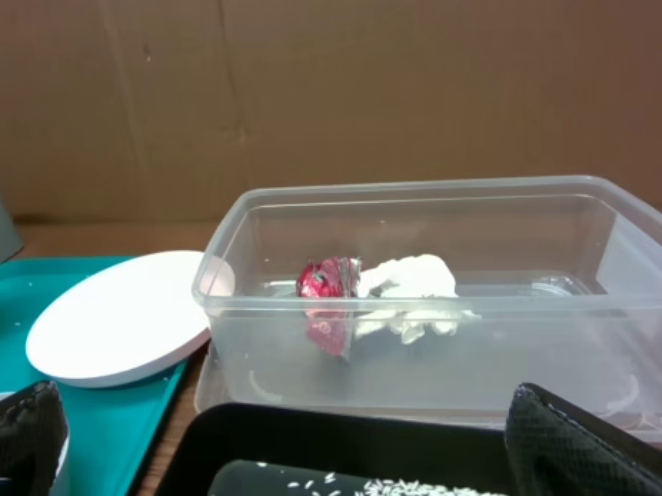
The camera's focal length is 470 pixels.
(1) Which way must you shift to be aligned with the red wrapper: left or right?
Solution: Right.
(2) find the forward offset of the red wrapper from the fingertips along the tool axis
Say it as you would aloud.
Solution: Twenty-eight centimetres.
